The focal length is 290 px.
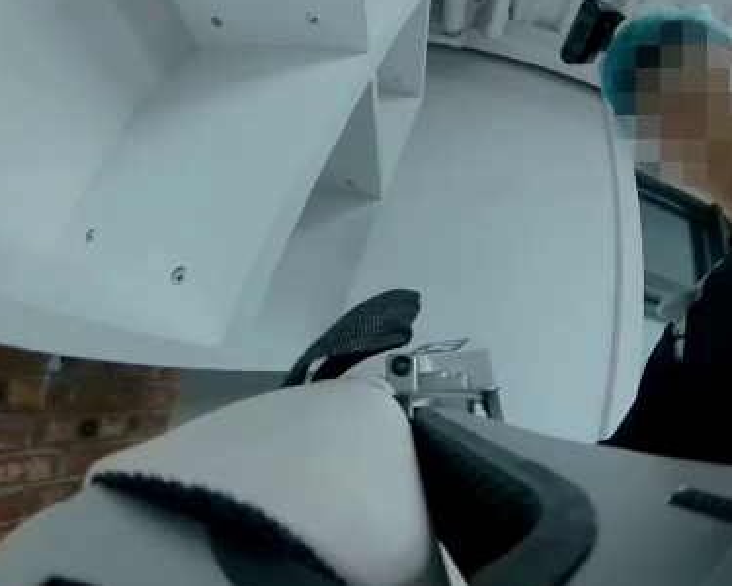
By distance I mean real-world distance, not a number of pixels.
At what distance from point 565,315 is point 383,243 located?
1.960 feet

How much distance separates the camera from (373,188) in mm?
500

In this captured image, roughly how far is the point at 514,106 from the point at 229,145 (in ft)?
4.049

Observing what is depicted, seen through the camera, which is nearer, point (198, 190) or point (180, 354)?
point (180, 354)

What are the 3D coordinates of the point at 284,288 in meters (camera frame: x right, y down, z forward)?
(-0.140, -0.007, 0.498)

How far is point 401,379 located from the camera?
0.223 meters

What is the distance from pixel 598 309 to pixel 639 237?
353 mm

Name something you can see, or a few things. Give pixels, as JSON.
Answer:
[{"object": "black padded strap", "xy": [512, 508]}]

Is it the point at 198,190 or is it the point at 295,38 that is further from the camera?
the point at 295,38

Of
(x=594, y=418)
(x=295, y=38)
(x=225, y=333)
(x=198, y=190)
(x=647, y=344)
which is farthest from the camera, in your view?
(x=647, y=344)

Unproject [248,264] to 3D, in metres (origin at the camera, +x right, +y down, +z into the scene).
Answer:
(-0.082, -0.019, 0.201)

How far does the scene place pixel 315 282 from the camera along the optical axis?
49.8cm

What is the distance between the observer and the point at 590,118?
0.951 metres

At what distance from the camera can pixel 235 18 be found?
9.38 inches

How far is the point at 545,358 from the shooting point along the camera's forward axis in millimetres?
747

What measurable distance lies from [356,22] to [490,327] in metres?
0.766

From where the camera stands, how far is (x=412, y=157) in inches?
37.62

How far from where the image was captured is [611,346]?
0.725 metres
